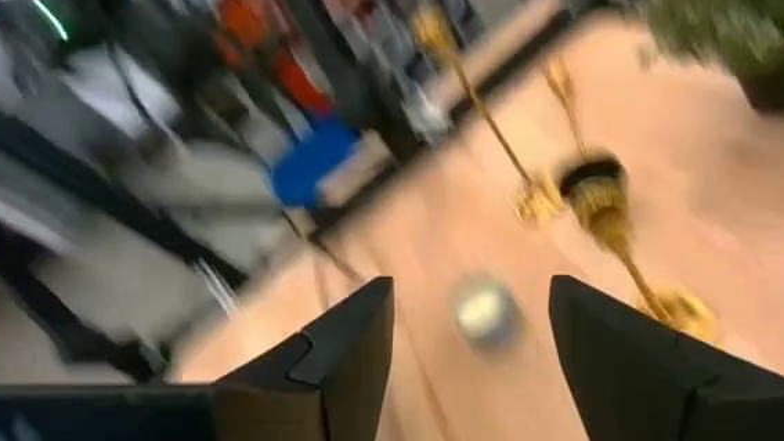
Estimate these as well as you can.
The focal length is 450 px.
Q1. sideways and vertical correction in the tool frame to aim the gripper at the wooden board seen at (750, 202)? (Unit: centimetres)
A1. Right: 26.1 cm / down: 6.4 cm.

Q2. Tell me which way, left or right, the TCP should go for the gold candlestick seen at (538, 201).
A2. Right.

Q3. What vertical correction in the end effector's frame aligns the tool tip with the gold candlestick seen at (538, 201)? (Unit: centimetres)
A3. Down: 10.9 cm.

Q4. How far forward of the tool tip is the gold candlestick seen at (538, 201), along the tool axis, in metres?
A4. 0.398 m.

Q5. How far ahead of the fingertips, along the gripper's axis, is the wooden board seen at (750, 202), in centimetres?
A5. 26.1 cm.

